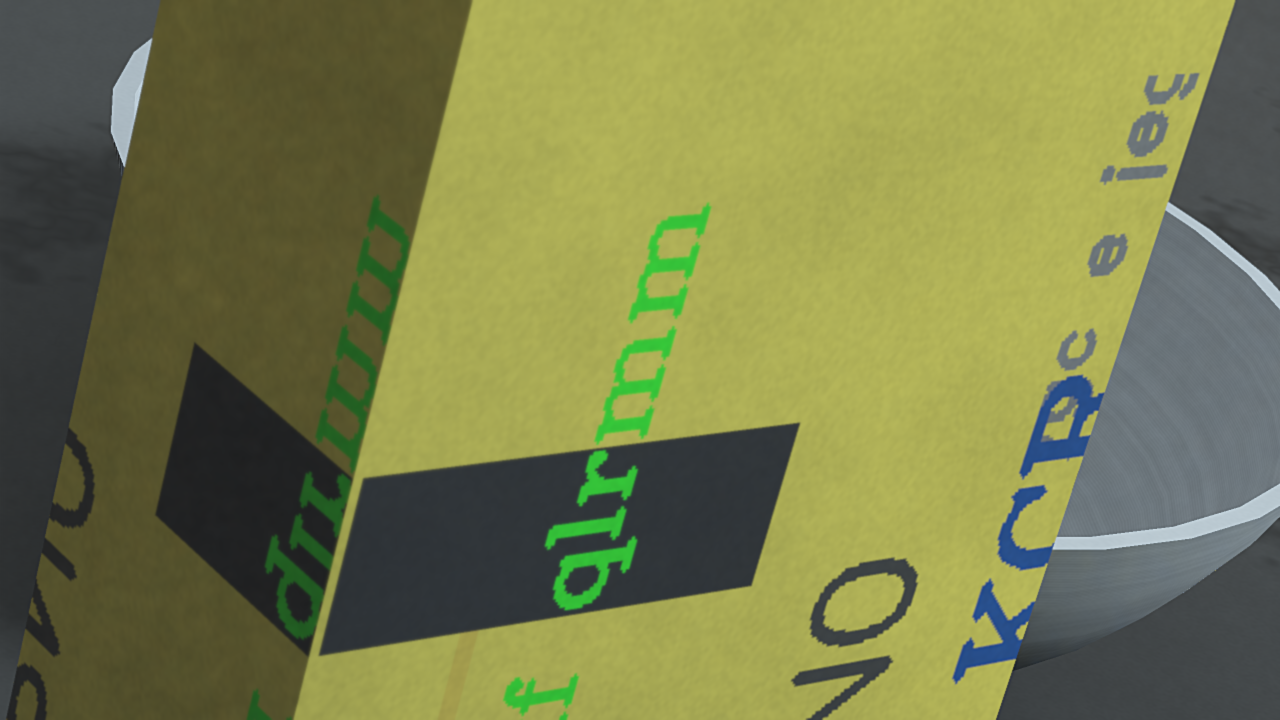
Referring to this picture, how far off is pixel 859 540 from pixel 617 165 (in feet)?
0.184

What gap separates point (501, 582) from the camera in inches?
12.65

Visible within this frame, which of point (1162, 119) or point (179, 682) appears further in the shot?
point (1162, 119)

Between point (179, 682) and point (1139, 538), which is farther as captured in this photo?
point (1139, 538)

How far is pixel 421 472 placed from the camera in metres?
0.309

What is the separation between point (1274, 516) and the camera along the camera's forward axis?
51.0cm

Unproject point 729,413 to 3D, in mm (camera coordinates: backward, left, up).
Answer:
(-329, -7, -4)

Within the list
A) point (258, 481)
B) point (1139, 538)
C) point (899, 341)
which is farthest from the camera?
point (1139, 538)

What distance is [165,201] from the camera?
32.1cm

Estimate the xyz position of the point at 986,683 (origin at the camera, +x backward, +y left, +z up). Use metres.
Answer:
(-0.371, -0.032, -0.030)

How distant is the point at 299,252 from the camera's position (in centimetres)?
30.8

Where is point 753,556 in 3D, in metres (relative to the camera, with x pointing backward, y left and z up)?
(-0.340, -0.010, -0.017)

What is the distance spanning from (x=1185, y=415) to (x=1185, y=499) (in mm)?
20

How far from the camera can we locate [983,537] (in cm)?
35.9

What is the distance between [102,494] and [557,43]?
6.3cm

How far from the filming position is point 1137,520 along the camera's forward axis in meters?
0.560

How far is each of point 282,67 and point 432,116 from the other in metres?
0.019

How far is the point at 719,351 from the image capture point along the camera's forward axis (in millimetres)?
324

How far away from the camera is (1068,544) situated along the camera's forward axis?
478 millimetres

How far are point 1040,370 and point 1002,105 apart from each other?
3.1cm

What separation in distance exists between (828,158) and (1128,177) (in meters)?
0.038

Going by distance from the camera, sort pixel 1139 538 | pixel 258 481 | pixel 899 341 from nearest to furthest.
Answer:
pixel 258 481 → pixel 899 341 → pixel 1139 538
